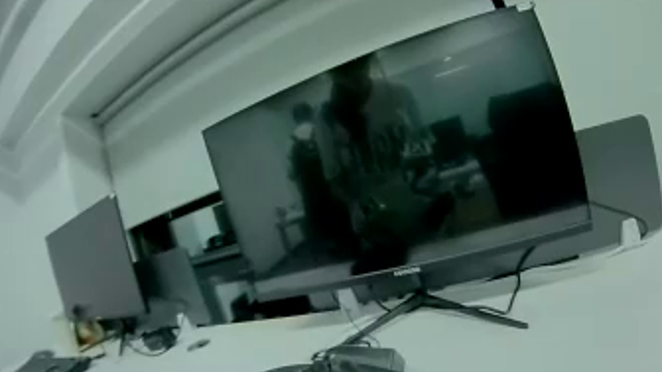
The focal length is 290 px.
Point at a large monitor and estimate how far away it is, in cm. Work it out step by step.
Location: (432, 150)
Edge pixels: (362, 57), (440, 274)
Span in the image = √((440 − 362)² + (274 − 57)²) = 231 px
Actual span ≈ 36.3 cm
Distance from the camera = focal length × actual span ÷ span in the image = 290 × 36.3 ÷ 231 = 45.6 cm
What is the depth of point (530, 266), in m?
0.511
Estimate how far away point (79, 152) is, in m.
1.107
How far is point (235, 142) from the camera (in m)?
0.519
